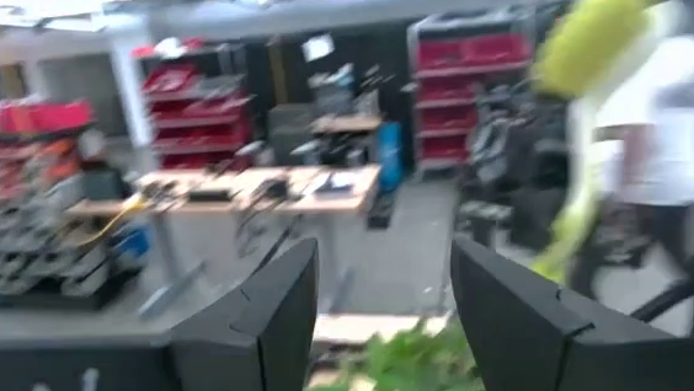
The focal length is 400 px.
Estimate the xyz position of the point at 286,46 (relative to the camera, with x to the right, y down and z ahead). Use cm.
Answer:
(-70.8, -174.0, 460.6)

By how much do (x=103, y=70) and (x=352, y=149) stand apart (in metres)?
3.966

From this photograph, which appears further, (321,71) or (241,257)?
(321,71)

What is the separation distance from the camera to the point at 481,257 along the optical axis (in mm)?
89

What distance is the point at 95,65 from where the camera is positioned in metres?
4.890

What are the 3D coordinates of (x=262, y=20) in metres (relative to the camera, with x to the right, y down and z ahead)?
(-1.019, -2.122, 4.779)

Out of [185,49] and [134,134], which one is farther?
[134,134]

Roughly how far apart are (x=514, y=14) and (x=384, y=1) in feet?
4.906

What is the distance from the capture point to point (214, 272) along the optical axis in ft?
10.297

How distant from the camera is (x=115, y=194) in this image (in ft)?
7.839

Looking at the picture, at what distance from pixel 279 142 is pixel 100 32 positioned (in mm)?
2924

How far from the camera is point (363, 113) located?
15.590ft

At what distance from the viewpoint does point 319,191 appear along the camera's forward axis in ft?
7.165

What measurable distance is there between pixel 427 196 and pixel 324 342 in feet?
11.417

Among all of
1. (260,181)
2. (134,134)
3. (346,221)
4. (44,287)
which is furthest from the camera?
(134,134)

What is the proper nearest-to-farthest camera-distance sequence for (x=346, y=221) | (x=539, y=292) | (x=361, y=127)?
(x=539, y=292) < (x=346, y=221) < (x=361, y=127)

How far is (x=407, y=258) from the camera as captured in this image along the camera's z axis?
3.024 m

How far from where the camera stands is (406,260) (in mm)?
3006

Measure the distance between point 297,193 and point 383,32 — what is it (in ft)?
9.939

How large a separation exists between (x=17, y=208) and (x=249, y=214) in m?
1.616

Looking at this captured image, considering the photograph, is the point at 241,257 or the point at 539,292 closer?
the point at 539,292

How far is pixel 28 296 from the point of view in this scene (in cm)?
275.5

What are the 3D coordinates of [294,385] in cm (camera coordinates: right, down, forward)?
(-1.1, 3.9, 8.2)
